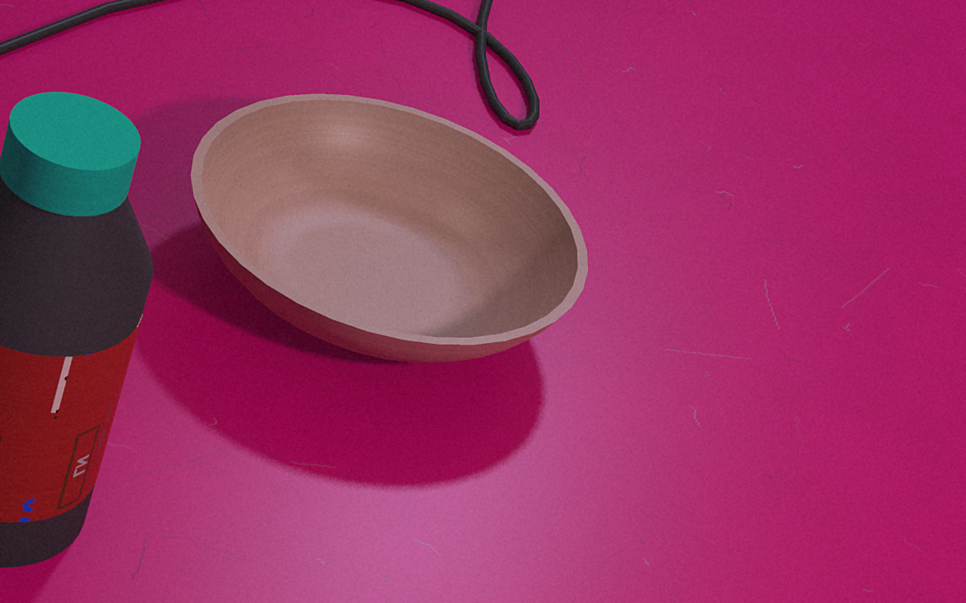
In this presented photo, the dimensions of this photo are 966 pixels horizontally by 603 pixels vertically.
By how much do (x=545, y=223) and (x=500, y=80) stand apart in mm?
111

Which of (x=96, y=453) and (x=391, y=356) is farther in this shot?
(x=391, y=356)

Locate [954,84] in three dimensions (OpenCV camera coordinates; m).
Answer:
(0.166, -0.077, 1.052)

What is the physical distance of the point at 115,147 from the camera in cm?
67.3

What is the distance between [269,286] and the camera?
2.605 feet

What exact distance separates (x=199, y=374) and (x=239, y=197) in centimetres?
7.2

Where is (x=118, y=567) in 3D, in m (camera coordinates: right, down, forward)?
(-0.089, 0.065, 0.730)

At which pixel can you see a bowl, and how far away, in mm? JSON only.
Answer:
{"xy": [386, 228], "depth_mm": 873}

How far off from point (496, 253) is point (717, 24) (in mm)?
202

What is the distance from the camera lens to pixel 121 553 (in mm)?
735

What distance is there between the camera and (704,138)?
0.973 meters

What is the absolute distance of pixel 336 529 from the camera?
0.765 meters

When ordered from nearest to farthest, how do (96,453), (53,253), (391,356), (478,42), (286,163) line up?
(53,253)
(96,453)
(391,356)
(286,163)
(478,42)

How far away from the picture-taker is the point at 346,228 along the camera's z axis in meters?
0.867

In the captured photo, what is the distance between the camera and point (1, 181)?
675mm

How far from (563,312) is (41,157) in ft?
0.670

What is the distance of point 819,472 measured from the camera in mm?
845

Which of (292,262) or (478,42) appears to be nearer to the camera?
(292,262)
